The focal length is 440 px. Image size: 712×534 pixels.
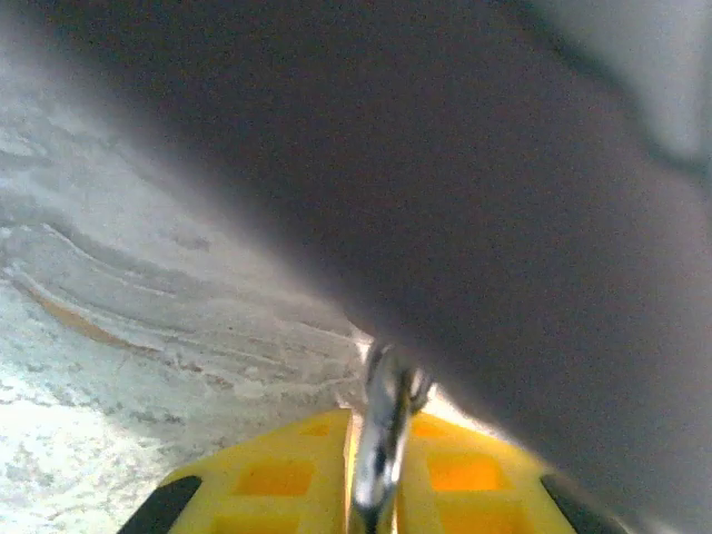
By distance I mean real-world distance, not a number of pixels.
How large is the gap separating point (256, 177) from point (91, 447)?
5.9cm

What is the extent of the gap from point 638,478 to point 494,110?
0.101 m

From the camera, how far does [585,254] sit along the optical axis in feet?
0.338

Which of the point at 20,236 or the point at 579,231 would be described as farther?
the point at 579,231

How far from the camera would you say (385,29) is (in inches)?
3.31

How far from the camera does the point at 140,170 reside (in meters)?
0.076

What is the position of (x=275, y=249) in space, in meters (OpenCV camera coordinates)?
(-0.017, -0.003, 0.085)

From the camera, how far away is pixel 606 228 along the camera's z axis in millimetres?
103

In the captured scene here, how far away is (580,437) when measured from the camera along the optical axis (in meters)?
0.109

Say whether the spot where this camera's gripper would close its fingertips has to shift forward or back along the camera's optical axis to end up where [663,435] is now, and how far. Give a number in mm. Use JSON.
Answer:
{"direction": "forward", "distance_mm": 20}

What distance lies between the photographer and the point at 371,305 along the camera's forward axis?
92mm

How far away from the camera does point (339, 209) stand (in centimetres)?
8.7

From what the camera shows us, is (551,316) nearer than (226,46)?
No

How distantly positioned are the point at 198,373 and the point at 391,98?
0.066 meters

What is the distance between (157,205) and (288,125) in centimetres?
2.8

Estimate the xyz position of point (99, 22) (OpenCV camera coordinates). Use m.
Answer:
(-0.043, -0.040, 0.071)

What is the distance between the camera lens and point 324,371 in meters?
0.091

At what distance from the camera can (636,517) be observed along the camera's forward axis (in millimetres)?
117

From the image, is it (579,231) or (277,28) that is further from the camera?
(579,231)

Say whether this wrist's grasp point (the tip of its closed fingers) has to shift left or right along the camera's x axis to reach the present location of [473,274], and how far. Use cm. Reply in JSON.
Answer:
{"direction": "right", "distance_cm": 2.4}

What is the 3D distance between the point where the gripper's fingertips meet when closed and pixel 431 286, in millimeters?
34

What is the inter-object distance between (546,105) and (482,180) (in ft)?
0.073

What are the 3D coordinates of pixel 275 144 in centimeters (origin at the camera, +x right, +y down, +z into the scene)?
(-1.6, -2.3, 8.0)

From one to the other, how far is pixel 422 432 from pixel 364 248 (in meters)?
0.037

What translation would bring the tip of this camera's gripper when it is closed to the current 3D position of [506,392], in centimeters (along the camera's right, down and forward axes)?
(3.3, -0.5, 1.1)
